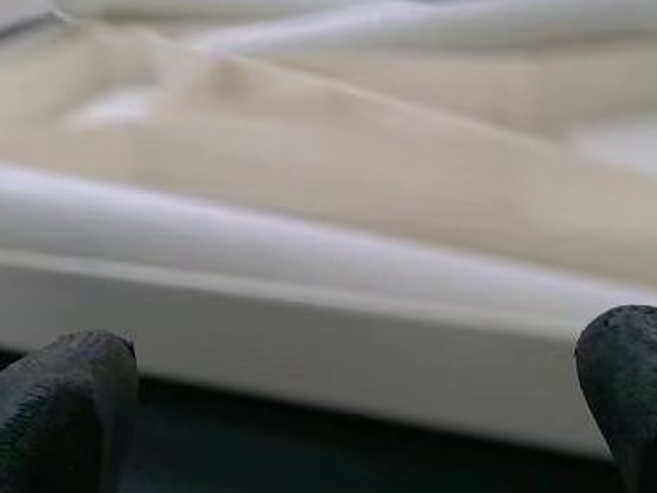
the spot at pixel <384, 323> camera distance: 0.144 m.
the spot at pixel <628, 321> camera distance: 0.094 m.
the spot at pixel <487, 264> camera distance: 0.145 m.
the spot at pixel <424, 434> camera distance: 0.166 m.
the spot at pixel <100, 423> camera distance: 0.080 m.
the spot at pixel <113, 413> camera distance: 0.083 m.
